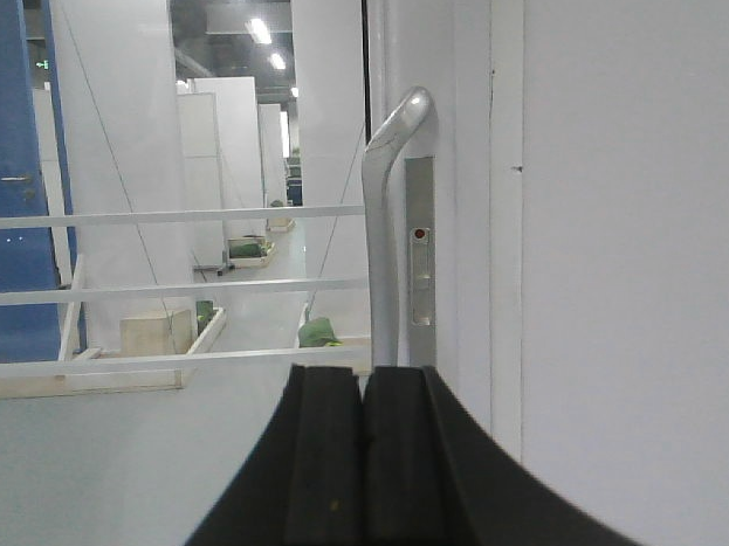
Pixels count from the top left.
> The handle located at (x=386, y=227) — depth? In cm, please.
47.2 centimeters.
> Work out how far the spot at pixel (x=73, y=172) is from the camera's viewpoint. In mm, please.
523 millimeters.
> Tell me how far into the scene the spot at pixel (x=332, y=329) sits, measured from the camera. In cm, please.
57.1 centimeters.
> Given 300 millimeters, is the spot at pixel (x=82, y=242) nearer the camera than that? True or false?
False.
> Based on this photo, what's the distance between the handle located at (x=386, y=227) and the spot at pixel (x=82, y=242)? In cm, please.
28.6 centimeters.
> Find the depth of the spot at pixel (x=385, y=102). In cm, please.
50.7 centimeters.
